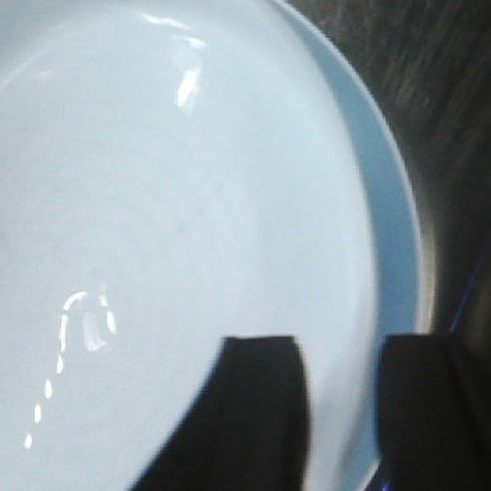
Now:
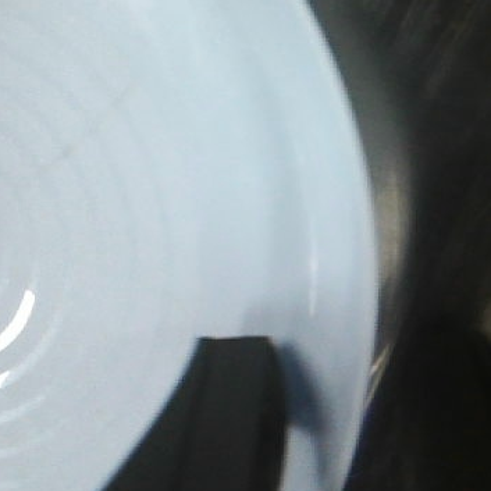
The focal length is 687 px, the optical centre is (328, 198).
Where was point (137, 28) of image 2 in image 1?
[269, 128]
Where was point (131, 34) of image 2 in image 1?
[265, 132]
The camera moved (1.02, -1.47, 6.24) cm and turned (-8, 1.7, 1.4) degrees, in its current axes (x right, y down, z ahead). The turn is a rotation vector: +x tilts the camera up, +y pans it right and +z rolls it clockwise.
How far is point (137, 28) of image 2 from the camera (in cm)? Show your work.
Same point in image 1: (269, 128)
Lens distortion: small
Corrected for the turn = (269, 128) rotated by (8, -1.7, -1.4) degrees = (244, 30)
Parallax in x = 244 - 137 = 107 px
Pixels from centre = 244 - 328 = -84 px
Depth = (focal length * move right - pixels from centre * move ahead) / parallax = (687 * 1.02 - (-84) * 6.24) / 107 = (700.74 - (-524.16)) / 107 = 1224.9 / 107 = 11.4 cm
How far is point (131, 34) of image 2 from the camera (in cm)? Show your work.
Same point in image 1: (265, 132)
Lens distortion: small
Corrected for the turn = (265, 132) rotated by (8, -1.7, -1.4) degrees = (240, 35)
Parallax in x = 240 - 131 = 109 px
Pixels from centre = 240 - 328 = -88 px
Depth = (focal length * move right - pixels from centre * move ahead) / parallax = (687 * 1.02 - (-88) * 6.24) / 109 = (700.74 - (-549.12)) / 109 = 1249.86 / 109 = 11.5 cm
